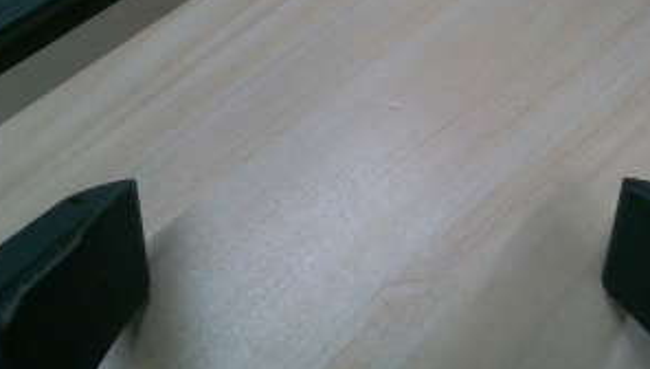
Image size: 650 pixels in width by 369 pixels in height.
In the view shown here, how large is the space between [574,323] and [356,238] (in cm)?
4.9

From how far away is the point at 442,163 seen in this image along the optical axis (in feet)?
0.371

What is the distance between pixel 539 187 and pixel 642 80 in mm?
46

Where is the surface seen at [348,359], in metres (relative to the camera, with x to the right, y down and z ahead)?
(0.005, 0.035, 0.098)

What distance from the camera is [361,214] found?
109mm

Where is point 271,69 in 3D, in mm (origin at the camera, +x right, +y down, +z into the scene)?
(-14, -30, 124)

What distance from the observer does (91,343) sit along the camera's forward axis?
7.4cm

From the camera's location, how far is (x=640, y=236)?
3.03 inches

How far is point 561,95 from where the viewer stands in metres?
0.124

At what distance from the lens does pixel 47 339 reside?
0.063 m

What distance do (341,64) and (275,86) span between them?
1.8 cm

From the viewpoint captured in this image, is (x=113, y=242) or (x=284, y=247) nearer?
(x=113, y=242)

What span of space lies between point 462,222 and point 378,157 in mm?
24

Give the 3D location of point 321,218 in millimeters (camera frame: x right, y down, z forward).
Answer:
(-1, 8, 111)

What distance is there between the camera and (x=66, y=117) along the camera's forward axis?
11.8cm

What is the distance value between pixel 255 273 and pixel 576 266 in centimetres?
7.1

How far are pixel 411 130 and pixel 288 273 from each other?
0.148 ft

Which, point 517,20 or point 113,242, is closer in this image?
point 113,242

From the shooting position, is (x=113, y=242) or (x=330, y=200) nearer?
(x=113, y=242)

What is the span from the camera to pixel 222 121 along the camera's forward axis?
117 millimetres

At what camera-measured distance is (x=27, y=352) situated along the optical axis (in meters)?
0.060
